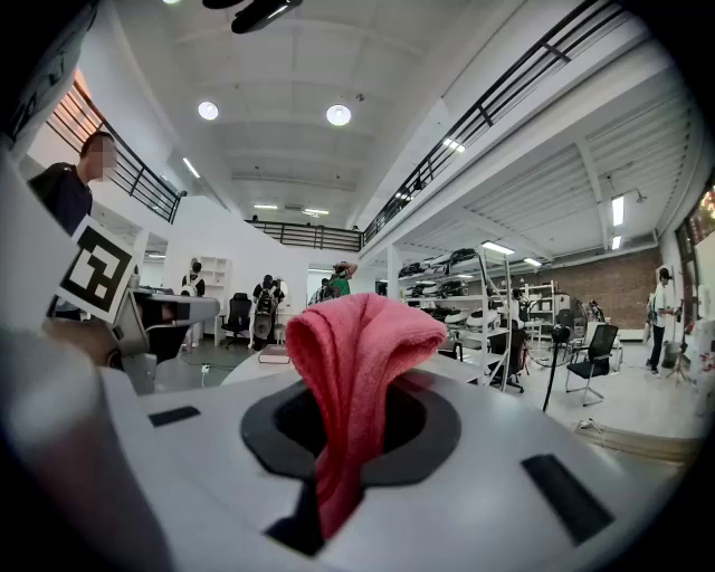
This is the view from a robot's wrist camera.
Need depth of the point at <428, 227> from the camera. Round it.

roughly 2.9 metres

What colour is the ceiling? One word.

White

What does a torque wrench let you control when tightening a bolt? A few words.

How much torque is applied

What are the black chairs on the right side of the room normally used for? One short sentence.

They're for people to sit on.

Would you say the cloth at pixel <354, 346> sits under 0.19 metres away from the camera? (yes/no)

yes

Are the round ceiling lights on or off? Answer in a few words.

They're switched on

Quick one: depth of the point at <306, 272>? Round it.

roughly 4.1 metres

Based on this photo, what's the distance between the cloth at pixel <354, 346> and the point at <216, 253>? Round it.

roughly 4.3 metres

